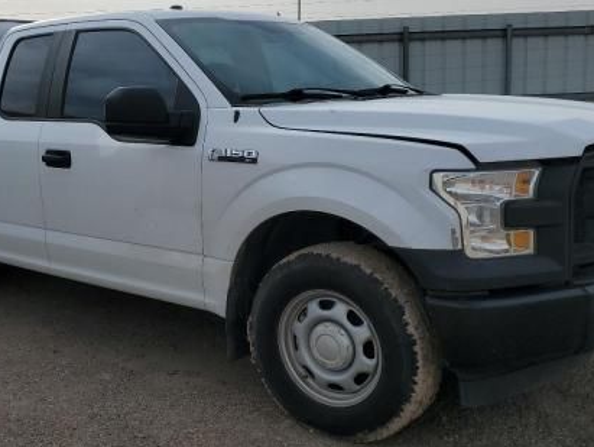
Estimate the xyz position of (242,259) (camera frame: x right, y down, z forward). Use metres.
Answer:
(-0.26, 0.17, 3.46)

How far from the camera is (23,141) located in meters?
4.33

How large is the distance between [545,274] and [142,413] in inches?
77.8

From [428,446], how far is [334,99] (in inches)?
66.5

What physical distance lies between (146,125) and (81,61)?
1.03 meters

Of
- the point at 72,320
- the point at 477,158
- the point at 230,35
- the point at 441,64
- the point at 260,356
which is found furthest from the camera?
the point at 441,64

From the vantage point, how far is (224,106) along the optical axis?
347 centimetres

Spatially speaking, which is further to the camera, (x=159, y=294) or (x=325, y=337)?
(x=159, y=294)

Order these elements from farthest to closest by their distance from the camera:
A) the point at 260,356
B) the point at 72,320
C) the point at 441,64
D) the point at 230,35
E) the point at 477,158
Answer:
the point at 441,64 → the point at 72,320 → the point at 230,35 → the point at 260,356 → the point at 477,158

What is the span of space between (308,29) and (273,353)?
2176mm

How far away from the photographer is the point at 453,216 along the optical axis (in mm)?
2790

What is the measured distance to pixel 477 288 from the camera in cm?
280

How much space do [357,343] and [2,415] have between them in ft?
5.84

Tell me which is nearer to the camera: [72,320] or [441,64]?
[72,320]

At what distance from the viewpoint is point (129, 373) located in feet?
13.4

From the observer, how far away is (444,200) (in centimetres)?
280

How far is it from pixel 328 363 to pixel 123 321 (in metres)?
2.21

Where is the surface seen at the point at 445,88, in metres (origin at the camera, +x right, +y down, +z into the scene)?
(2.58, -2.34, 12.93)

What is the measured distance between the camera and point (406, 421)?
10.1ft

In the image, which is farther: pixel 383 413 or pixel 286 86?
pixel 286 86

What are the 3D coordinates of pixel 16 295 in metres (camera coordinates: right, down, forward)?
(-2.18, 0.56, 5.70)

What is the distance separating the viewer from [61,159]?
4.06 metres

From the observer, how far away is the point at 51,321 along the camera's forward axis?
199 inches
